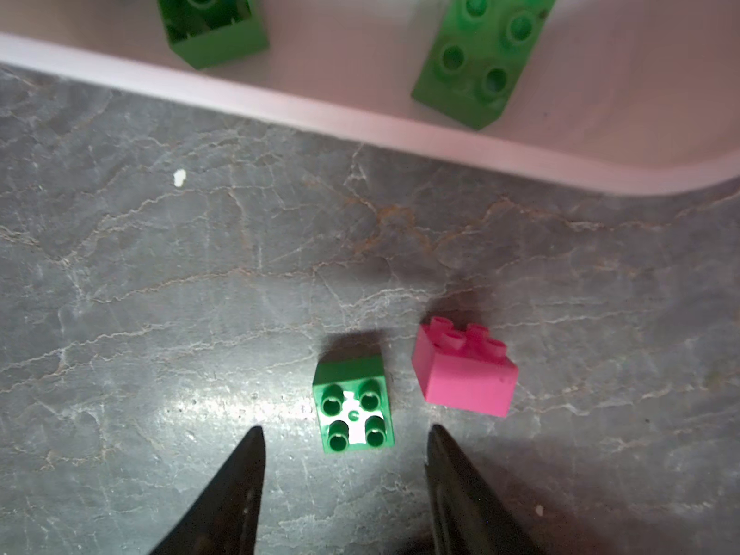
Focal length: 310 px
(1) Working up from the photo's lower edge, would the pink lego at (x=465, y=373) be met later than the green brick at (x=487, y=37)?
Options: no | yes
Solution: no
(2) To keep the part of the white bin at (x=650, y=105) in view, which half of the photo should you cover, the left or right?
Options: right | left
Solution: left
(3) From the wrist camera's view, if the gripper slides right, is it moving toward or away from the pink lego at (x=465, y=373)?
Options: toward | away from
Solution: toward
